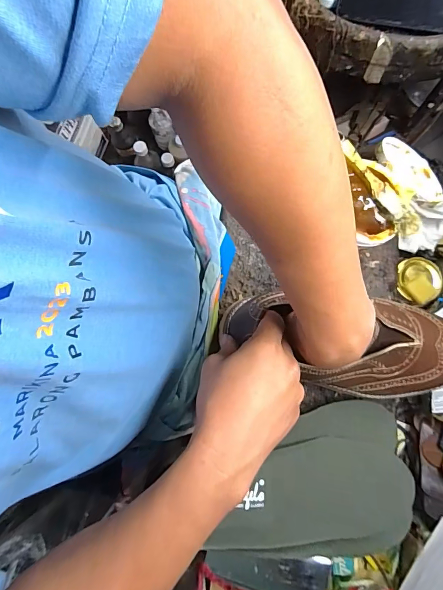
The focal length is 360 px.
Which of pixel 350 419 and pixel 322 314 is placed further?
pixel 350 419

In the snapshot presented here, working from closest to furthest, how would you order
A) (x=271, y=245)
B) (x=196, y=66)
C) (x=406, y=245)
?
(x=196, y=66) < (x=271, y=245) < (x=406, y=245)

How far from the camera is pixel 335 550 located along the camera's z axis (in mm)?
389

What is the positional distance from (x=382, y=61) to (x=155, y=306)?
47.9 centimetres

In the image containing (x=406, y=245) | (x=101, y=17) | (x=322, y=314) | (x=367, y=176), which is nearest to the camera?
(x=101, y=17)

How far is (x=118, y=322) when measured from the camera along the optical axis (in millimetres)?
259

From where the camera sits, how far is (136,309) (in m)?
0.269

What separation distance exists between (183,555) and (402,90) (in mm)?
885

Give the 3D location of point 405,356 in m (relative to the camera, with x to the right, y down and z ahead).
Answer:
(0.186, 0.059, 0.368)

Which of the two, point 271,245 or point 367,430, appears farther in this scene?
point 367,430

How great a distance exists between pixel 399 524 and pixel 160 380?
29.2 centimetres

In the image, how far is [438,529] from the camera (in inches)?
29.22

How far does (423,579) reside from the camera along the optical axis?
713mm

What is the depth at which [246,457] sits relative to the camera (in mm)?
268

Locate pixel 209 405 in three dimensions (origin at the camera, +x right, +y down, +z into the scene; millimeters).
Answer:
(-9, 81, 277)

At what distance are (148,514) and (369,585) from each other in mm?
713

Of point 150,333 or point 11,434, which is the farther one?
point 150,333

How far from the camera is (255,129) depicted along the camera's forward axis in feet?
0.539

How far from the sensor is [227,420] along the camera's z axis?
27.0 cm

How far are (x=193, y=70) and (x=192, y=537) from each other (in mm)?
289

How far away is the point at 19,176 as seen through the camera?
0.179 m

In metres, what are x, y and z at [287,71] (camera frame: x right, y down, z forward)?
(0.032, -0.108, 0.159)

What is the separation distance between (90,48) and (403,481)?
48.0 centimetres
